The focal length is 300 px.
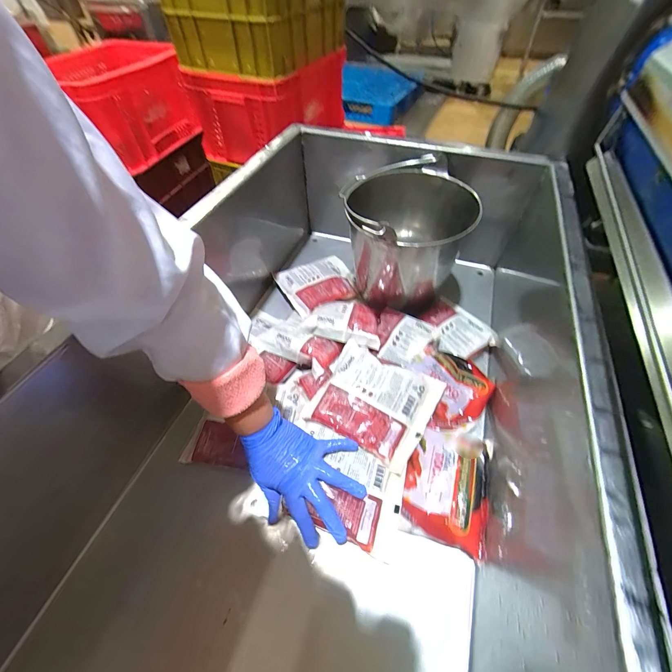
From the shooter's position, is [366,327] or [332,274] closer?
[366,327]

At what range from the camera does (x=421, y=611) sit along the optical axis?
370 millimetres

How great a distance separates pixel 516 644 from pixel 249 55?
4.155ft

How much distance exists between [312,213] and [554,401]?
61.6 cm

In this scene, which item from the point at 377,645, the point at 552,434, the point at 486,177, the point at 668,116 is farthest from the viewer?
the point at 486,177

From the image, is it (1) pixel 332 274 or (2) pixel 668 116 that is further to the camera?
(1) pixel 332 274

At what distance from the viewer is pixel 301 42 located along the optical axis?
0.873 metres

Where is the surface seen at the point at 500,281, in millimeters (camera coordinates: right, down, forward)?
(363, -121, 668)

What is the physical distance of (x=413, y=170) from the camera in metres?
0.552

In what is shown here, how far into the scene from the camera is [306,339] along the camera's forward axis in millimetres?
531

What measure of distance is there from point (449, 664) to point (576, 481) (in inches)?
10.26

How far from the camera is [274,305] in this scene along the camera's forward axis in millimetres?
628

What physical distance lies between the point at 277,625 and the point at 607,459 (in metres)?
0.392

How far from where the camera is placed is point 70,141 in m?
0.167

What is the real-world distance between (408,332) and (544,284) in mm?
341

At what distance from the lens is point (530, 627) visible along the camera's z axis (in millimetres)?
348

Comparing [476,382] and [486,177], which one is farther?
[486,177]

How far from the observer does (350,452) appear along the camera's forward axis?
42.4 cm

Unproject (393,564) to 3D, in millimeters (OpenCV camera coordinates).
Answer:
(73, 293, 388)

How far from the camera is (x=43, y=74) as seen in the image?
154 millimetres

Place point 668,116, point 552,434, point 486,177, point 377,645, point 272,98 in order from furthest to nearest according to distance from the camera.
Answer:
point 272,98
point 486,177
point 552,434
point 377,645
point 668,116

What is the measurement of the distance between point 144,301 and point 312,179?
55.7 centimetres

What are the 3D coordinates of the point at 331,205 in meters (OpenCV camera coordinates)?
(-0.011, -0.303, 0.702)
